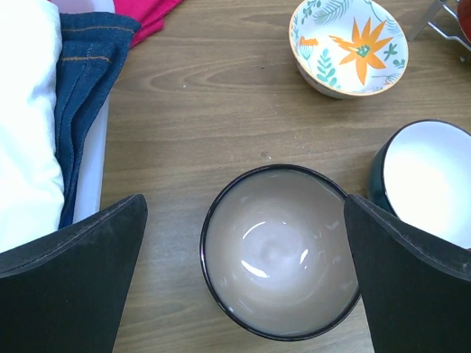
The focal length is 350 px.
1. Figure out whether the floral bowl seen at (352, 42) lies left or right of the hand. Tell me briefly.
My answer: right.
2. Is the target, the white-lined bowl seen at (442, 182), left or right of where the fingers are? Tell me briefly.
Right for the white-lined bowl seen at (442, 182).
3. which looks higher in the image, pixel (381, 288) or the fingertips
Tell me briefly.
In the image, the fingertips appear higher than pixel (381, 288).
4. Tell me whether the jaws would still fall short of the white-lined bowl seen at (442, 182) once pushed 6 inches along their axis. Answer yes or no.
no
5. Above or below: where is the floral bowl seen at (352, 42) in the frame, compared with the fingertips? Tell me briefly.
The floral bowl seen at (352, 42) appears above the fingertips in the frame.
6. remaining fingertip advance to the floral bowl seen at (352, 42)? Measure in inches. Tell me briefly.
About 10.3 inches.
